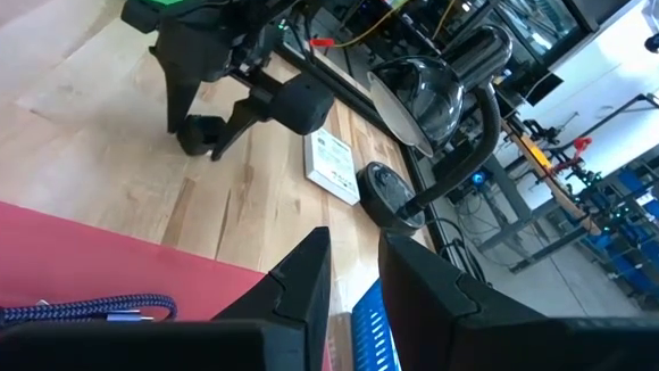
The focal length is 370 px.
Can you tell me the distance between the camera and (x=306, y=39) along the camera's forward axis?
2.300 feet

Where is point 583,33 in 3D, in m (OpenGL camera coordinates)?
(2.769, 1.652, -4.006)

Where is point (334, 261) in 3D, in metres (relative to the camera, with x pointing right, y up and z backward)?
(0.006, -0.082, -0.404)

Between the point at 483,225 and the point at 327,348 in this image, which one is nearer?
the point at 327,348

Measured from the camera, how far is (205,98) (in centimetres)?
43.0

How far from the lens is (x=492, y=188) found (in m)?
3.487

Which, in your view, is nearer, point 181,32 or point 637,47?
point 181,32

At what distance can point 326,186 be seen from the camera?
0.480 m

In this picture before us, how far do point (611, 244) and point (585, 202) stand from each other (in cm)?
104.8

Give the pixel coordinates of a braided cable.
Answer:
[67, 312]

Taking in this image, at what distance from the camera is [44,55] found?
1.017ft

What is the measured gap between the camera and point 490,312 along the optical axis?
6.2cm

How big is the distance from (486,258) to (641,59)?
2837 millimetres

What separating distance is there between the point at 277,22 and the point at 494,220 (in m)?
3.413

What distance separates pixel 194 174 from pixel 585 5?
16.363 ft

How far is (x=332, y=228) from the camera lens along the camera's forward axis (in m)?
0.442

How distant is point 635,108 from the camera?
11.629 feet

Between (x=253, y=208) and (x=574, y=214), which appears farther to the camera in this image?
(x=574, y=214)
